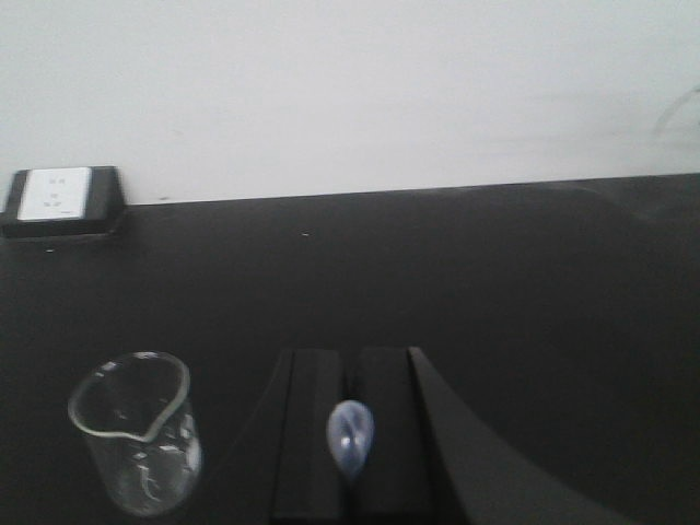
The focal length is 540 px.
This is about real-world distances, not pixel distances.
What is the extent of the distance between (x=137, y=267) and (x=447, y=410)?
658mm

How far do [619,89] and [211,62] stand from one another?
57.7 cm

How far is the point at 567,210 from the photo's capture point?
0.763m

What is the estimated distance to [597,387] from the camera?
471mm

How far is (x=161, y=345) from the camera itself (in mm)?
548

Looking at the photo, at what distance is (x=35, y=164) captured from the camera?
2.617ft

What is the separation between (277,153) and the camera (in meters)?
0.809

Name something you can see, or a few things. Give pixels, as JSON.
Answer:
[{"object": "transparent chemical", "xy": [350, 440]}]

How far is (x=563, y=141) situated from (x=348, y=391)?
2.647ft

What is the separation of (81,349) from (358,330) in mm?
278

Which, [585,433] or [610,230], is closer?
[585,433]

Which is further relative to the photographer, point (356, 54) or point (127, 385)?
point (356, 54)

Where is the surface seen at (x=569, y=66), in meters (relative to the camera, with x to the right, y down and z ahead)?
(0.306, -0.251, 0.762)

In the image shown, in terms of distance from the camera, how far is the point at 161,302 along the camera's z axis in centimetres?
61.5

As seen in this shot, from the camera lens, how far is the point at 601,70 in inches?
30.21

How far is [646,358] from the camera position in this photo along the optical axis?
50.0 centimetres

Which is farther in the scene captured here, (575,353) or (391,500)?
(575,353)

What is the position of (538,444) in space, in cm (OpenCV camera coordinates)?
(14.6, 15.5, 42.3)
